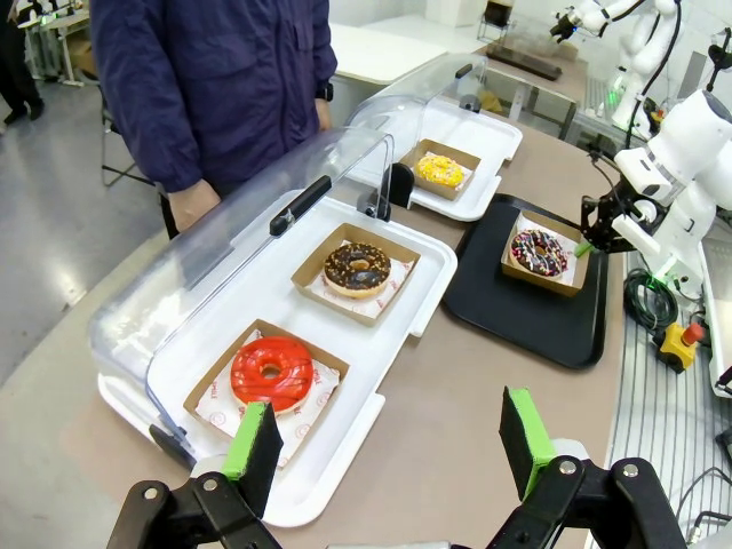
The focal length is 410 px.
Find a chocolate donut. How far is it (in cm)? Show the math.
Position in the image: (357, 269)
Edge pixels: (325, 262), (388, 277)
Size in pixels = √((388 − 325)² + (277 − 262)²) = 65 px
Real size ≈ 9.0 cm
Distance = focal length × real size / size in pixels = 410 × 9.0 / 65 = 56.8 cm
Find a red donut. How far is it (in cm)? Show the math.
Position in the image: (272, 366)
Edge pixels: (233, 360), (311, 383)
Size in pixels = √((311 − 233)² + (383 − 360)²) = 81 px
Real size ≈ 9.2 cm
Distance = focal length × real size / size in pixels = 410 × 9.2 / 81 = 46.6 cm
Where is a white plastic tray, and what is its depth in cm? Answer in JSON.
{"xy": [260, 292], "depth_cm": 55.1}
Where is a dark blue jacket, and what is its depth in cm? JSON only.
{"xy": [212, 82], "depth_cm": 55.5}
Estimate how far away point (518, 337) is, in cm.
55.2
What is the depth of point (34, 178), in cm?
205.8
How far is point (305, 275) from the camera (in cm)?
55.7
